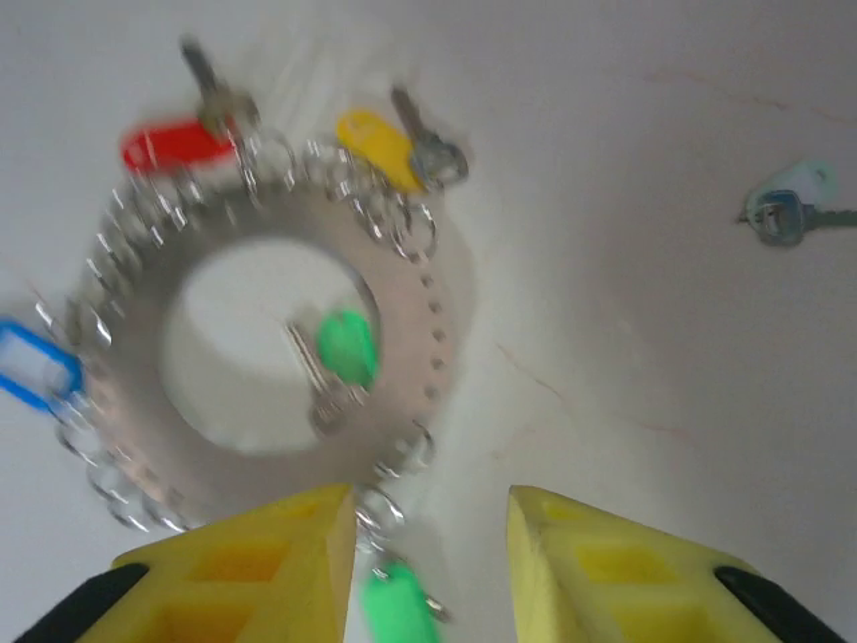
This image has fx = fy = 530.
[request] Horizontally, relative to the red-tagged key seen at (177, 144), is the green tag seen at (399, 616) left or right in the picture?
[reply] Right.
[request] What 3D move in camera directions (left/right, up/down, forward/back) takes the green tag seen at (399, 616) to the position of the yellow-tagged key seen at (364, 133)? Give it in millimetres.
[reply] Left: 17 millimetres / up: 190 millimetres / forward: 39 millimetres.
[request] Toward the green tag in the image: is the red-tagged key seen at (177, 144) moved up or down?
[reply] Down.
